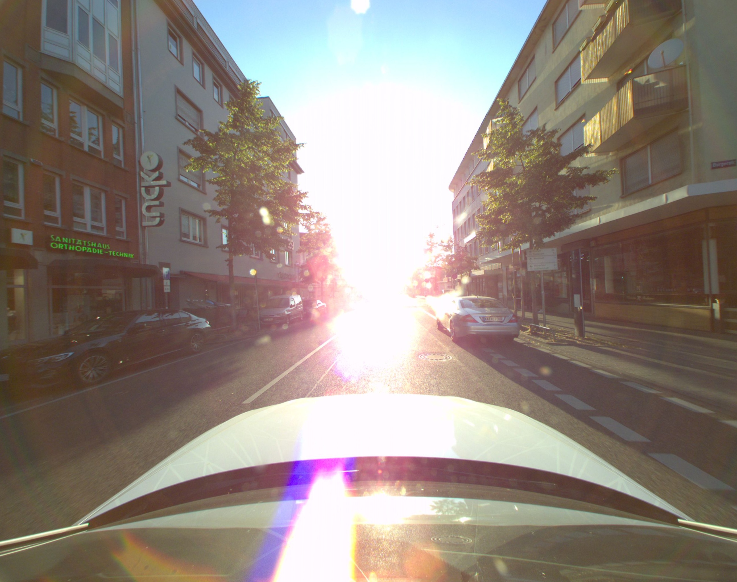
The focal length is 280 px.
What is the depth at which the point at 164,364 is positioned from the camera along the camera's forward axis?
6.97 metres

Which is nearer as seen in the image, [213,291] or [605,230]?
[605,230]

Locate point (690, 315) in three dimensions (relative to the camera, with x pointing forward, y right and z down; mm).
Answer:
(8584, 9863, 806)

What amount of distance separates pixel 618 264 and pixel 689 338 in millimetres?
8866

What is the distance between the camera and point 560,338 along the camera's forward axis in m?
8.75

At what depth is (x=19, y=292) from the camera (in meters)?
8.18

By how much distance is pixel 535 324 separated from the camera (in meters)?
9.70

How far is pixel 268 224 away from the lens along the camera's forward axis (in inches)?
477

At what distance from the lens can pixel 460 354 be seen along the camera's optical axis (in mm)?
6777

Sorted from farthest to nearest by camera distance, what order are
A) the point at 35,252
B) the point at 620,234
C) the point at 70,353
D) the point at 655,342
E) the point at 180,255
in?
the point at 180,255, the point at 620,234, the point at 35,252, the point at 655,342, the point at 70,353

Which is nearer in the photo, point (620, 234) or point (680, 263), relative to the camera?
point (620, 234)

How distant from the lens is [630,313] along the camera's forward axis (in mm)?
10782

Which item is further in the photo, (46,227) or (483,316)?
(46,227)

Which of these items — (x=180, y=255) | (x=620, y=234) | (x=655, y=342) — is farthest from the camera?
(x=180, y=255)

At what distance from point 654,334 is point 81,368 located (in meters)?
14.3

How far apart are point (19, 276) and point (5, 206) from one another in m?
2.01

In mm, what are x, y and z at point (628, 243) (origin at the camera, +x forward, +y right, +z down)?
(10744, 9923, -1750)

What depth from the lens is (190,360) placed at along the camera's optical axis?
288 inches

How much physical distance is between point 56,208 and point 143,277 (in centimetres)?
313

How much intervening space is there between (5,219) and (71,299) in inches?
122

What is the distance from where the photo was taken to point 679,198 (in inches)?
281

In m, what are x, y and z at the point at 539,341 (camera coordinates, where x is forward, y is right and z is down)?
(8.45, 5.09, 1.58)

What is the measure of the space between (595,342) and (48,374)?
12719 millimetres
